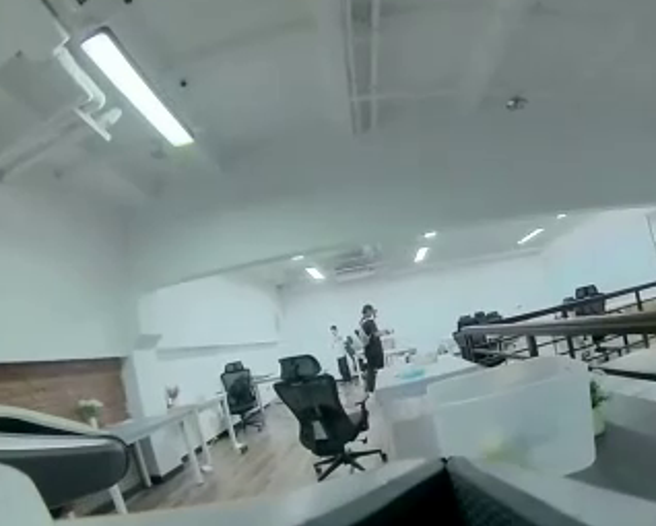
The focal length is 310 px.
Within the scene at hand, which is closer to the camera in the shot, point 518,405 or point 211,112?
point 518,405

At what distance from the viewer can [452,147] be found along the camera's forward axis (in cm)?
297.5

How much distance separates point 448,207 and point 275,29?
6.935 feet

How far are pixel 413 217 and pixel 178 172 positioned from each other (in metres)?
2.557

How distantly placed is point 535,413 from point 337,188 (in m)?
2.903

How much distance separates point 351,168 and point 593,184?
2.724m

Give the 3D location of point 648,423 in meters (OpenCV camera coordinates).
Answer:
(0.735, 0.394, 0.413)

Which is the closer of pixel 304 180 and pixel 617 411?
pixel 617 411

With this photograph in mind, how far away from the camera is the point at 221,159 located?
3414 mm

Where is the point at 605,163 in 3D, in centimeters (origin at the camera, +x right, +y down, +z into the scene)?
(309.2, -131.5, 261.0)

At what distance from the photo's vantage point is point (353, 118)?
3019mm

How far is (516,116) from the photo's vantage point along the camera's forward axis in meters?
2.886

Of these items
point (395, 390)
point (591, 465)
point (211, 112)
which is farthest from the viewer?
point (211, 112)

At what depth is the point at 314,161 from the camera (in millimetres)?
3226

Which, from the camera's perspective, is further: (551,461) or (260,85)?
(260,85)

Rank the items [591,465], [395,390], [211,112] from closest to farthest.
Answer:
[591,465] < [395,390] < [211,112]

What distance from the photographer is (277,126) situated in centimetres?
309.4

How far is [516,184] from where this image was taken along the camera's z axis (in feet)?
9.213

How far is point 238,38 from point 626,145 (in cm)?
423.9

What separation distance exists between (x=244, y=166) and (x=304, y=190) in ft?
2.327

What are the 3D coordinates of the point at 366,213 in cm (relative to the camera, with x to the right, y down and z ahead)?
(35.4, -48.4, 307.1)

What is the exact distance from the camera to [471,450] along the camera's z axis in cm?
50.0

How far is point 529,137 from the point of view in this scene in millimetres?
2832
